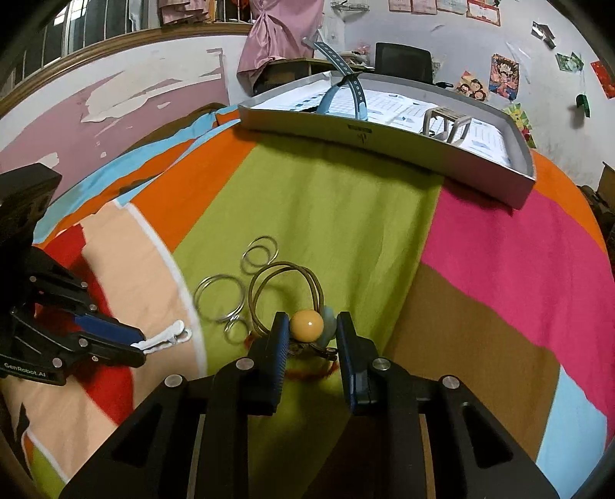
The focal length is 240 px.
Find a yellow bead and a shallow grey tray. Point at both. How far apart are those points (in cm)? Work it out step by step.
Yellow bead: pixel (306, 323), depth ~ 11.1 cm
Shallow grey tray: pixel (413, 153), depth ~ 17.2 cm
Offset across the image ~ 14.9 cm
Depth offset = 17.2 - 11.1 = 6.1 cm
Total distance = sqrt(offset across the image**2 + depth offset**2) = sqrt(14.9**2 + 6.1**2) = 16.1 cm
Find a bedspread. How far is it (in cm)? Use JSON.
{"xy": [483, 291], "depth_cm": 11.9}
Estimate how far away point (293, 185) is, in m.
0.220
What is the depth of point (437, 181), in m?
0.170
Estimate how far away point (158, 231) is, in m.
0.208
